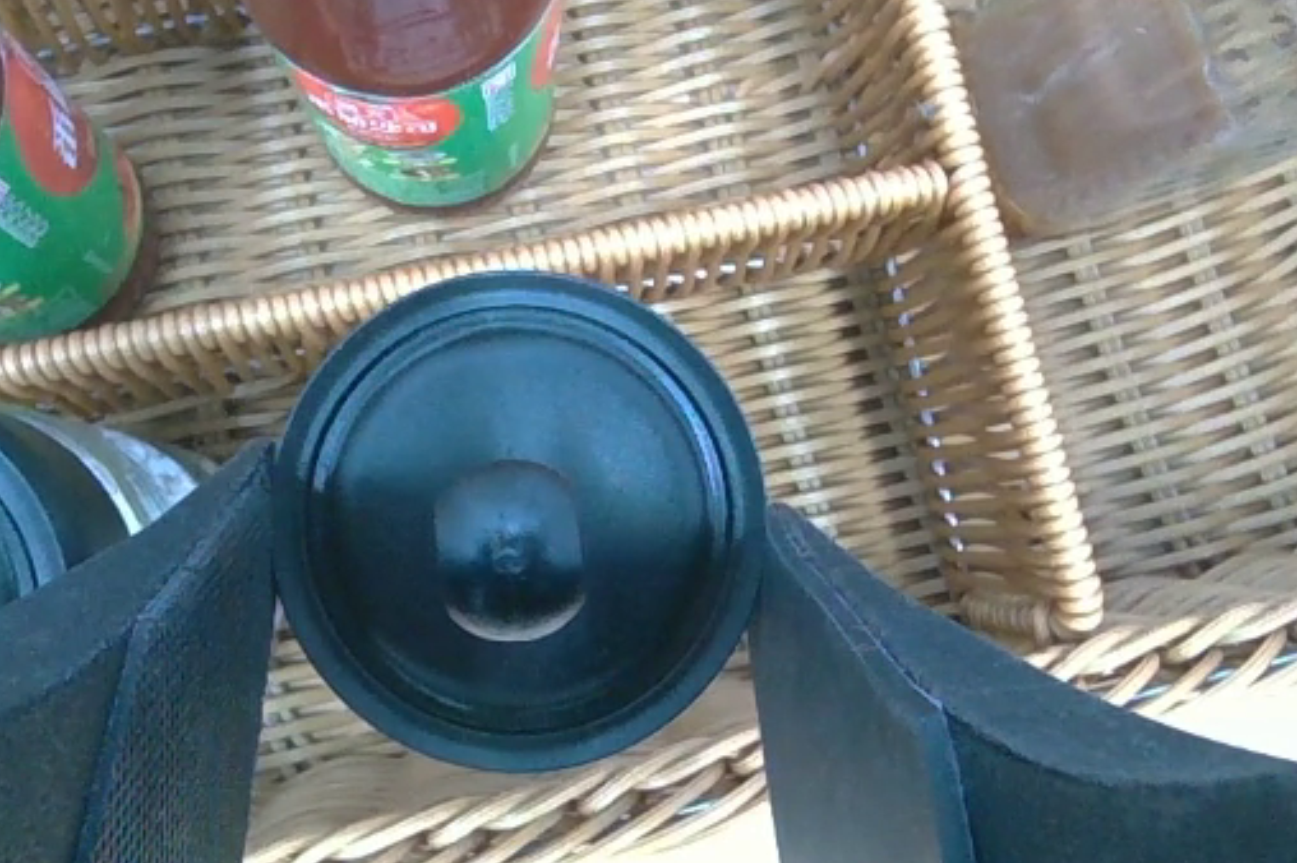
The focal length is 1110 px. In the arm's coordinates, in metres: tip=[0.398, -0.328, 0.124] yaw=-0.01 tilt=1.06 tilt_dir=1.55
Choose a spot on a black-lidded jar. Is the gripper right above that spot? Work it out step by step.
Black-lidded jar: at (517, 514)
Going straight down, the gripper lands at: (545, 518)
Error right in the picture ≈ -0.003 m
Error up in the picture ≈ -0.002 m
Picture right, in the arm's axes = (cos(yaw), sin(yaw)) = (cos(-0.01), sin(-0.01)) = (1.000, -0.010)
Picture up, in the arm's axes = (-sin(yaw), cos(yaw)) = (0.010, 1.000)
Move = error right × picture right + error up × picture up = -0.003 × (1.000, -0.010) + (-0.002) × (0.010, 1.000) = (-0.003, -0.002) m
Goal = tip + move = (0.398, -0.328) + (-0.003, -0.002) = (0.395, -0.330) m
Distance to move = √((-0.003)² + (-0.002)²) = 0.004 m
Lined up (within 0.02 m)? 0.004 < 0.02, so yes
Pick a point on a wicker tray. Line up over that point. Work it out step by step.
Wicker tray: at (1214, 603)
Going straight down, the gripper lands at: (545, 518)
Error right in the picture ≈ 0.127 m
Error up in the picture ≈ -0.011 m
Picture right, in the arm's axes = (cos(yaw), sin(yaw)) = (cos(-0.01), sin(-0.01)) = (1.000, -0.010)
Picture up, in the arm's axes = (-sin(yaw), cos(yaw)) = (0.010, 1.000)
Move = error right × picture right + error up × picture up = 0.127 × (1.000, -0.010) + (-0.011) × (0.010, 1.000) = (0.127, -0.012) m
Goal = tip + move = (0.398, -0.328) + (0.127, -0.012) = (0.525, -0.340) m
Distance to move = √(0.127² + (-0.012)²) = 0.128 m
Lined up before moving (within 0.02 m)? 0.128 ≥ 0.02, so no
